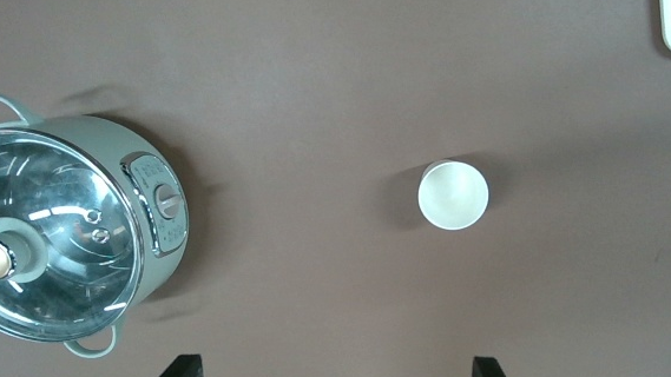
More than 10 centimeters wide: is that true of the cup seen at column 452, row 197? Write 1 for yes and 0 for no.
0
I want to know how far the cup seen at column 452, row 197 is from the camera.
19.9 inches
